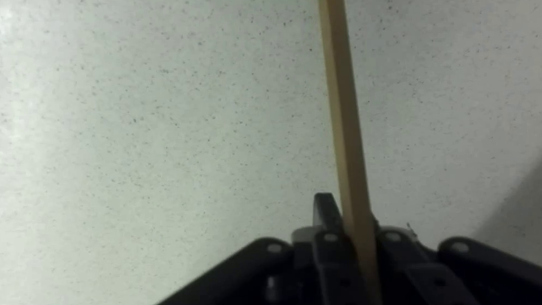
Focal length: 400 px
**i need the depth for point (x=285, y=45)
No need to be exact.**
roughly 0.31 metres

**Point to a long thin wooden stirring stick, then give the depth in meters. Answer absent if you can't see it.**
(x=346, y=113), 0.15 metres

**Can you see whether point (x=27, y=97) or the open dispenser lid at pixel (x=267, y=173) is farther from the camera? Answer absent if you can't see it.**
absent

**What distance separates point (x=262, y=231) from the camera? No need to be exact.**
roughly 0.43 metres

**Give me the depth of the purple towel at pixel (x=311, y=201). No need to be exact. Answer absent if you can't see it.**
absent

